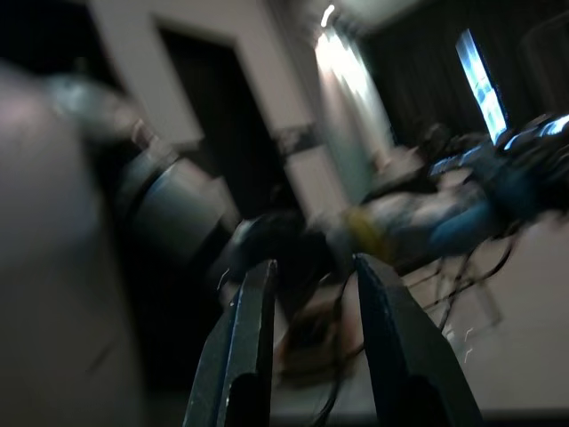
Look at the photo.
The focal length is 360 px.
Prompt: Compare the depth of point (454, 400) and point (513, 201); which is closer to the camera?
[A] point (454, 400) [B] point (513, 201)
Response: A

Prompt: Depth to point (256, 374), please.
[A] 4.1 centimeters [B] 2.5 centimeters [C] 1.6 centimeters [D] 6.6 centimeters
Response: D

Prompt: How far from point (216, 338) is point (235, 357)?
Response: 0.8 centimeters

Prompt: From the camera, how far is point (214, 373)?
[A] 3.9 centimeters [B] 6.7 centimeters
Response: B

